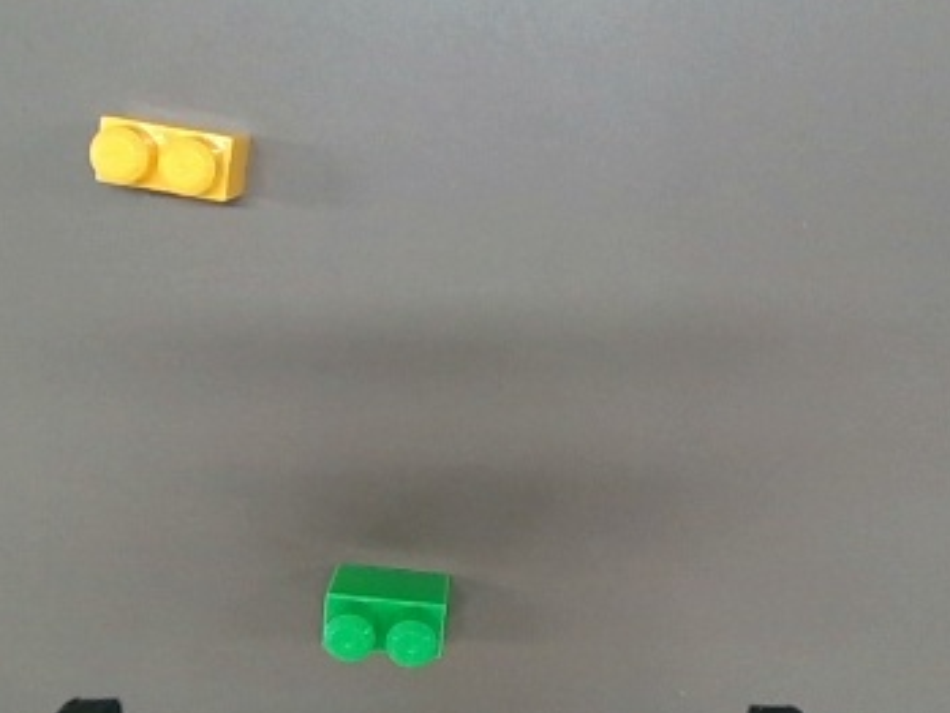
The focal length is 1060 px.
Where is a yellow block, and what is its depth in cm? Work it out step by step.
Location: (156, 156)
Edge pixels: (90, 148), (244, 169)
Apparent span = √((244 - 90)² + (169 - 148)²) = 155 px
Physical span ≈ 7.0 cm
Depth = focal length · physical span / apparent span = 1060 · 7.0 / 155 = 47.9 cm
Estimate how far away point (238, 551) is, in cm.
58.5
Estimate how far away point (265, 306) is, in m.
0.553
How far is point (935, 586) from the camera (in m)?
0.593
